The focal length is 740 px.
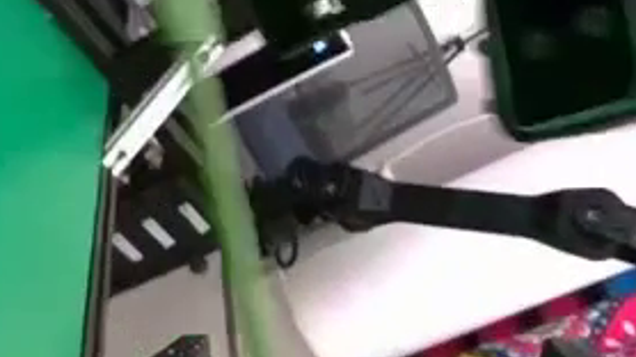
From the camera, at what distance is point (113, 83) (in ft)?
2.26

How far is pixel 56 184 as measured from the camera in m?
0.53

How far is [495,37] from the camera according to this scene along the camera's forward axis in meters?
0.21

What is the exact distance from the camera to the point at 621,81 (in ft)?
0.60

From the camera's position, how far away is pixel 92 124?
0.63m

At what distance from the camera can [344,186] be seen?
0.81 metres

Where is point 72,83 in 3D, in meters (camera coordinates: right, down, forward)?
(-0.209, -0.080, 0.627)

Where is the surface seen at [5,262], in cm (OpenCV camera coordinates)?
(-19.1, 5.1, 44.1)

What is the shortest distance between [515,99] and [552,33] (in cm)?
2.0

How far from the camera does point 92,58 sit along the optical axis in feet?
2.22

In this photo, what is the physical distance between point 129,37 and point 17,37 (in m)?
0.17

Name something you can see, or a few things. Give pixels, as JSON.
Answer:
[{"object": "stem", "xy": [232, 257]}]

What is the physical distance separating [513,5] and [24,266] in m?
0.36

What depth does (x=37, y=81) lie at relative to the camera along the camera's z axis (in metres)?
0.57
